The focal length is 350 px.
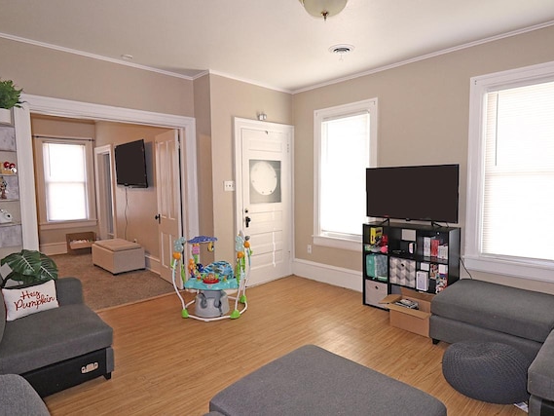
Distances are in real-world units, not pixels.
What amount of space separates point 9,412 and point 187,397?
4.46 ft

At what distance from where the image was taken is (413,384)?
2.49m

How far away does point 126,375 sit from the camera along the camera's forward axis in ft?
8.68

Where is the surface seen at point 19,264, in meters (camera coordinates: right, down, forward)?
(-2.05, 0.45, 2.85)

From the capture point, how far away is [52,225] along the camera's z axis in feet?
23.2

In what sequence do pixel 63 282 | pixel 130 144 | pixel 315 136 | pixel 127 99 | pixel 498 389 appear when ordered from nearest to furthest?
1. pixel 498 389
2. pixel 63 282
3. pixel 127 99
4. pixel 315 136
5. pixel 130 144

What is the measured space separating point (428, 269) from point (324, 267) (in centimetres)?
168

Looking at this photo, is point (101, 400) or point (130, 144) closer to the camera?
point (101, 400)

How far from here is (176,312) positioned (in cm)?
390

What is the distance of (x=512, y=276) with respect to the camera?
324cm

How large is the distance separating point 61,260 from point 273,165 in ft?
14.9

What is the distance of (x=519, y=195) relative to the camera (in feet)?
10.5

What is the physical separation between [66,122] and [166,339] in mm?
5858

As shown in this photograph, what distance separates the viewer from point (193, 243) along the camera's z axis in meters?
3.78

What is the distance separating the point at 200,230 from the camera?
4.57 metres

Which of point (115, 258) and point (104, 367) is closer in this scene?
point (104, 367)

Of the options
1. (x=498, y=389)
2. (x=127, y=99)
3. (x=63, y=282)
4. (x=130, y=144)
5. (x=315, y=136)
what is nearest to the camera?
(x=498, y=389)

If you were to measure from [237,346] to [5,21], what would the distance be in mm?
3313

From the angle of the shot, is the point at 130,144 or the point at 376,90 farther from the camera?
the point at 130,144

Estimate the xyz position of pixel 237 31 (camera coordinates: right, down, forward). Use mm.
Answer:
(-347, -1536, 3082)

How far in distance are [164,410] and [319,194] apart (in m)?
3.29

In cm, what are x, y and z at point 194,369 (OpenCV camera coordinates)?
(-64, 125, 273)

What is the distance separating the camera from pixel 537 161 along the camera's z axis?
3082 mm
